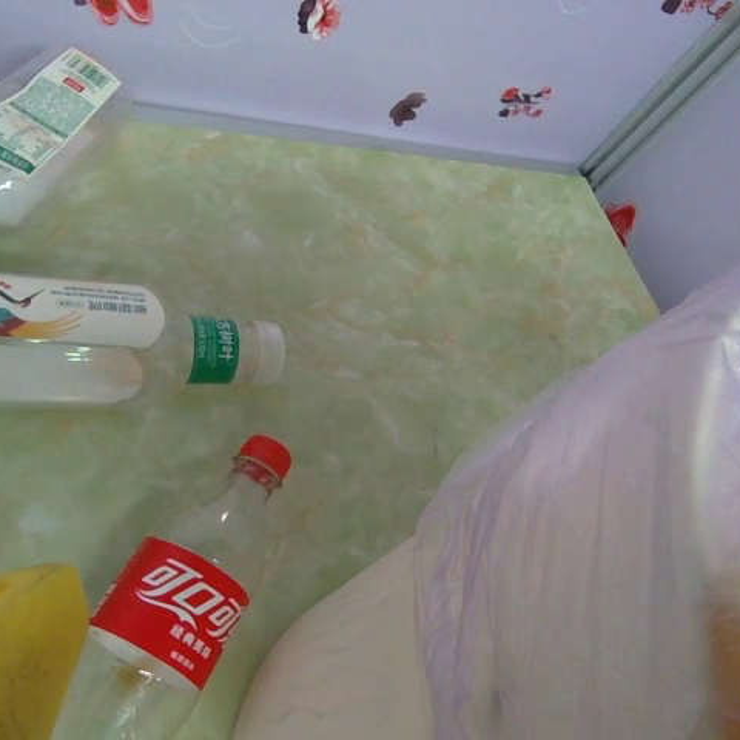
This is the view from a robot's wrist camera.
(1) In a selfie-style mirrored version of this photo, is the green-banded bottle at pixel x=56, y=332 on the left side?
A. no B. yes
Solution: A.
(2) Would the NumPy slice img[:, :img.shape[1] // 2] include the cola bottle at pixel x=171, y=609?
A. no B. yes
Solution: B.
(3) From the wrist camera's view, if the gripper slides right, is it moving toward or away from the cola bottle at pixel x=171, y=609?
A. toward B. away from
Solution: B.
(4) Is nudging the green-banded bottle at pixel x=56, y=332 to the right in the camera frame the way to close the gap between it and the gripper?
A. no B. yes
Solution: B.
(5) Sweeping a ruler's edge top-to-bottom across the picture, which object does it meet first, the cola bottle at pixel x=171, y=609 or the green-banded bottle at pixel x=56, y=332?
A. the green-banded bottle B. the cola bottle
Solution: A.
